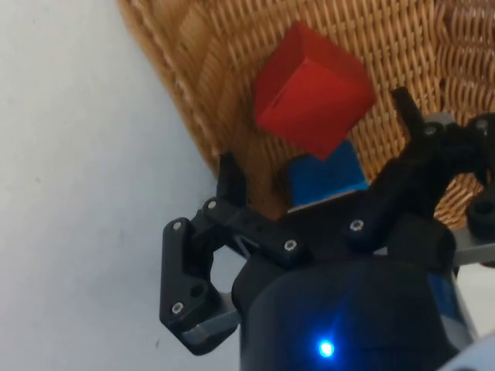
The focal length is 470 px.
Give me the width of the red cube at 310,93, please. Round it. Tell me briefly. Close to 7 centimetres.
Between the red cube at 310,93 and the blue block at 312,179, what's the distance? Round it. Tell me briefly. Somewhere around 8 centimetres.
